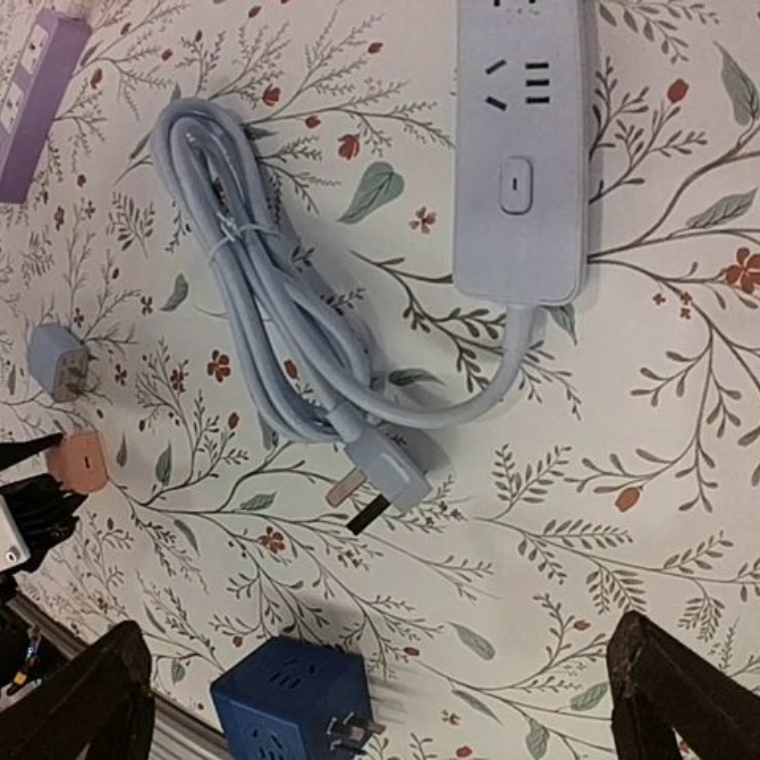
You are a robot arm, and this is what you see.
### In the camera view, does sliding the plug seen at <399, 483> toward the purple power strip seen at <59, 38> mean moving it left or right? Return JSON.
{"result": "left"}

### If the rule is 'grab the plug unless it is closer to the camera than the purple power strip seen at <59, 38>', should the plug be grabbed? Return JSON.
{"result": "no"}

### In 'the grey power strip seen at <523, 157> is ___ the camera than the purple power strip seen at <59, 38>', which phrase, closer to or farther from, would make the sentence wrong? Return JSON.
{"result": "farther from"}

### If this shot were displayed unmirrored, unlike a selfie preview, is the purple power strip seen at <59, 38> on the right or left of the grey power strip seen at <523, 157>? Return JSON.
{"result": "left"}

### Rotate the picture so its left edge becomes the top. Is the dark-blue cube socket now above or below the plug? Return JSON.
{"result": "above"}

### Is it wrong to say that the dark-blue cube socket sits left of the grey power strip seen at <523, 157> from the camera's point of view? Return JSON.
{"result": "no"}

